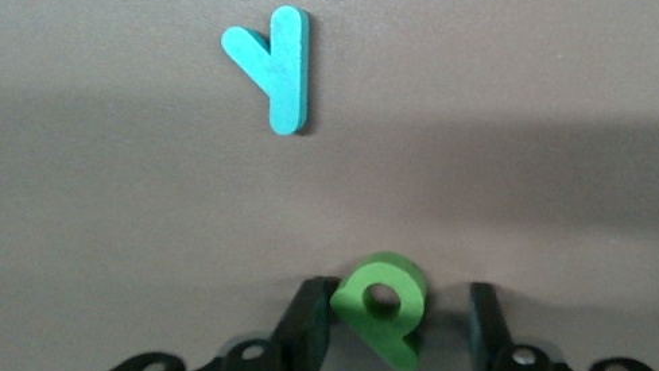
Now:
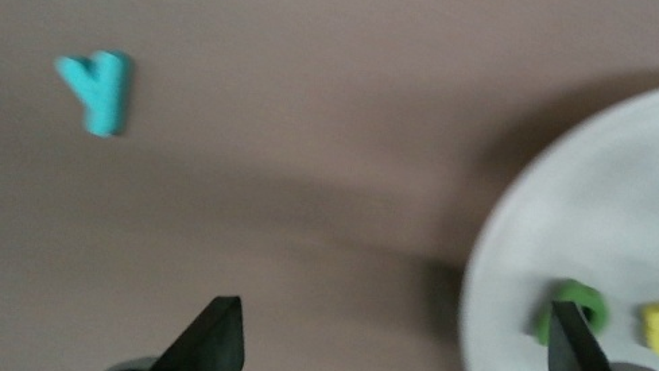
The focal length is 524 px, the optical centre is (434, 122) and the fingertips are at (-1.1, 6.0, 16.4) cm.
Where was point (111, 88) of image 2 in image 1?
[293, 60]
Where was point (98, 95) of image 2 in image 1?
[280, 75]
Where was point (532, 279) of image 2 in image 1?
out of view
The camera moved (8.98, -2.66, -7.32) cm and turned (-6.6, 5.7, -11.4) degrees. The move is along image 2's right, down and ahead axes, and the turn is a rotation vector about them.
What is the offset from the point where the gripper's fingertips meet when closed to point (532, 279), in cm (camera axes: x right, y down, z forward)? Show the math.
Same point in image 1: out of view, so can't triangulate
Depth ≈ 22.4 cm
Right of the camera = (x - centre x) * depth / focal length = (532 - 434) * 22.4 / 524 = 4.2 cm
Down from the camera = (y - centre y) * depth / focal length = (279 - 122) * 22.4 / 524 = 6.7 cm
Offset = (right, down, depth) - fingertips = (4.2, 6.7, 22.4) - (-1.1, 6.0, 16.4) = (5.3, 0.7, 6.0) cm
If I closed now, would that point be between the fingertips? no
